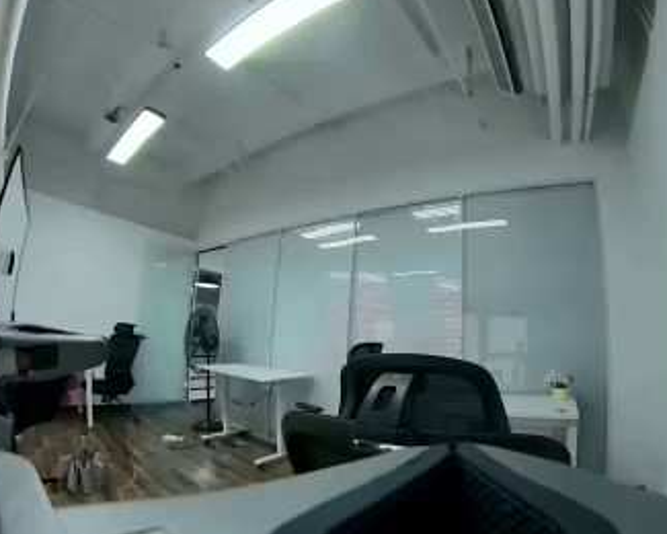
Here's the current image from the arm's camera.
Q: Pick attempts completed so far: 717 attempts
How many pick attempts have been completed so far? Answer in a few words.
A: 717 attempts
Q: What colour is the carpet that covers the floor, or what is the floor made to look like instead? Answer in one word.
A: Wood
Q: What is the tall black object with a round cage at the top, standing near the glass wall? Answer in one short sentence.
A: It is a standing fan.
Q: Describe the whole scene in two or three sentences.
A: This is an office room with white walls, a wood-look floor and a row of frosted glass panels. There are white desks, black office chairs and a standing fan, with bright lights and pipes on the ceiling. Part of a dark and grey object fills the bottom edge of the view.
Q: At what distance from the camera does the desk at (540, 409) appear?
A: About 1.30m
